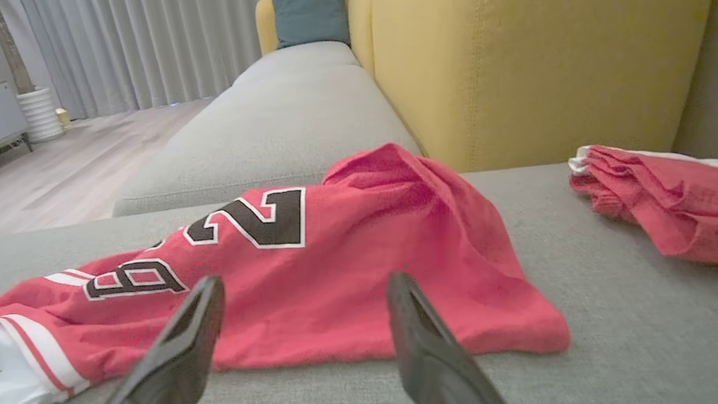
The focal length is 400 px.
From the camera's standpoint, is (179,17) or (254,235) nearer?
(254,235)

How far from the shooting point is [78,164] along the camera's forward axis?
2.208 m

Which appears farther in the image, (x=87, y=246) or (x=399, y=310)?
(x=87, y=246)

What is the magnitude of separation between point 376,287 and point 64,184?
2224mm

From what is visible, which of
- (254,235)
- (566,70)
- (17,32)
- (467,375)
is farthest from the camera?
(17,32)

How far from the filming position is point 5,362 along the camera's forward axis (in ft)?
0.706

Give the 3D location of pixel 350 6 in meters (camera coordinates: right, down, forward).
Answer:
(-0.064, -1.170, 2.607)

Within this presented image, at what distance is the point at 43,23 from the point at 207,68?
4.822 ft

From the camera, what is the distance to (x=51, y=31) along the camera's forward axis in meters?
3.375

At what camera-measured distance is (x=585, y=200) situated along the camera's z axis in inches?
15.26

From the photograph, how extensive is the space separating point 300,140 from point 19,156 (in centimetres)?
299.8

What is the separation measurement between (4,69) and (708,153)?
13.634 feet

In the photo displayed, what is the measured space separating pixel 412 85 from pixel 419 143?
0.406 ft

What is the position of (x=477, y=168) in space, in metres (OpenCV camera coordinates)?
(0.170, -0.047, 0.631)

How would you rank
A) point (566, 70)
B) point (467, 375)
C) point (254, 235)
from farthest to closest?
point (566, 70) → point (254, 235) → point (467, 375)

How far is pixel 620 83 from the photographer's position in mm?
577

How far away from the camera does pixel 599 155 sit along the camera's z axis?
37.2 cm

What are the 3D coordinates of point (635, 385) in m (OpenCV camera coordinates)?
(0.138, 0.091, 0.207)

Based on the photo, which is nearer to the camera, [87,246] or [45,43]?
[87,246]

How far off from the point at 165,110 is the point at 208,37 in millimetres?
747

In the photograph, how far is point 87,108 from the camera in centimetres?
367.6

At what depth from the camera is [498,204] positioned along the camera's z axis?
1.292ft

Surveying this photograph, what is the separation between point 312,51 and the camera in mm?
2142
